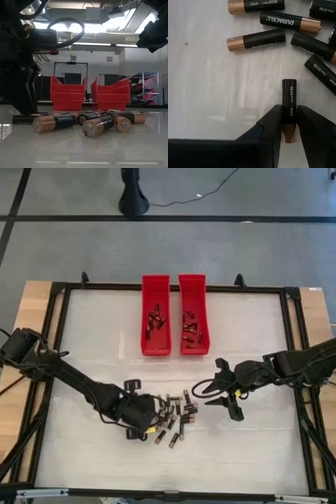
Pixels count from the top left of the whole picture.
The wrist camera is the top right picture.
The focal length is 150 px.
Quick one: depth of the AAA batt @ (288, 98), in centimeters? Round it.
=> 9 cm.
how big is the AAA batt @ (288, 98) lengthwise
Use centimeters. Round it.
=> 4 cm.
